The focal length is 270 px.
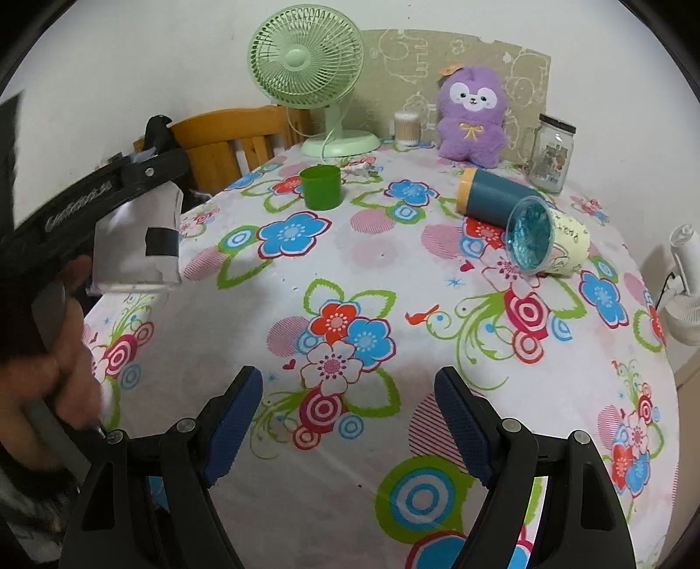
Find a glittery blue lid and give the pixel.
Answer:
(547, 241)

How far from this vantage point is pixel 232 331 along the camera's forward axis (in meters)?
0.210

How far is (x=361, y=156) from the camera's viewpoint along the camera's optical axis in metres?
0.477

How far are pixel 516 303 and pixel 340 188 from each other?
0.805ft

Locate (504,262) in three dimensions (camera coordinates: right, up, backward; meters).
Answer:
(0.160, 0.038, -0.241)

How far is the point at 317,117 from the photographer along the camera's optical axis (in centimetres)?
58.4

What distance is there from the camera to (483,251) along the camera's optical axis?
0.254 metres

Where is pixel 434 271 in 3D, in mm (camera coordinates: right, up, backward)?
(79, 26, -238)

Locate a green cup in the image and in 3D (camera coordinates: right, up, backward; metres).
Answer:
(320, 187), at (-0.033, 0.136, -0.306)

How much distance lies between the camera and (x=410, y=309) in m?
0.212

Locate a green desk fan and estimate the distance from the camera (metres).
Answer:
[309,70], 0.323 metres

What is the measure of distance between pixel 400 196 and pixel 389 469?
319 millimetres

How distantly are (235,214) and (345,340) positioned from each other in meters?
0.269

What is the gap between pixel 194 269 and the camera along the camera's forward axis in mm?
272

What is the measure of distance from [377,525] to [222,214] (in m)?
0.406

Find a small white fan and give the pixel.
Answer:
[685, 302]

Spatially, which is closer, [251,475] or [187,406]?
[251,475]

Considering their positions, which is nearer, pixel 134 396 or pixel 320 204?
pixel 134 396

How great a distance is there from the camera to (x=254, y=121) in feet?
1.975

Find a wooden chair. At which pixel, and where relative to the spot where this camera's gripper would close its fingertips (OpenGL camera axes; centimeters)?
(228,139), offset (-37.5, 53.9, -54.8)

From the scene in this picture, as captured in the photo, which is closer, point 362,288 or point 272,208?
point 362,288

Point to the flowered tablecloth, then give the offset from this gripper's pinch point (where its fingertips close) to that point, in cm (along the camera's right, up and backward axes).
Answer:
(394, 280), offset (4.0, 5.3, -10.5)

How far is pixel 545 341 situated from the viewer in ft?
0.577
